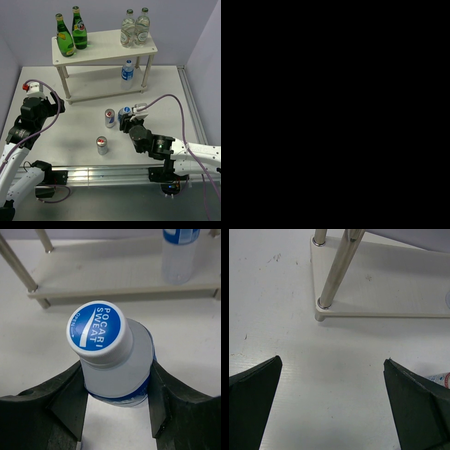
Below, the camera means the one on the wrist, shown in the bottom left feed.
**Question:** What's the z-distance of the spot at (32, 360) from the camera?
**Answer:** Maybe 442 millimetres.

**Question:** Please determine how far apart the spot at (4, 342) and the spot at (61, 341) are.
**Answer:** 158 millimetres or so.

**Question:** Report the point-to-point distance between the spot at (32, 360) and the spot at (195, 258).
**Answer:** Just about 460 millimetres.

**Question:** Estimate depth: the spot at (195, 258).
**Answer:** It's roughly 415 millimetres from the lens.

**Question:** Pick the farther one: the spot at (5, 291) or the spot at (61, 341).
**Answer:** The spot at (5, 291).

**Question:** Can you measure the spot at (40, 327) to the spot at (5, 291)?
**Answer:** I get 219 millimetres.

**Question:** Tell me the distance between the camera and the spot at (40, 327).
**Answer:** 489 millimetres.

